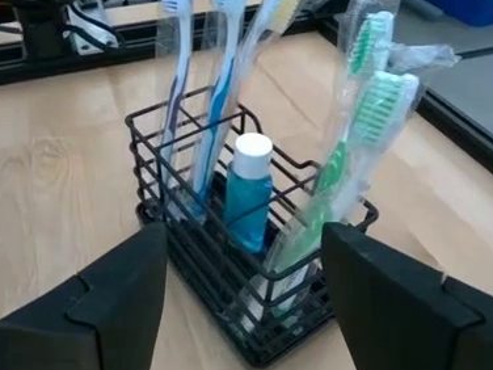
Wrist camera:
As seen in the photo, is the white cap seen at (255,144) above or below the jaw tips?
above
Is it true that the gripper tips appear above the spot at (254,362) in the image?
yes
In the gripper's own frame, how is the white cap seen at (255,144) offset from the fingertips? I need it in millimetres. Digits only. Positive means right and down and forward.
(20, 21, 145)
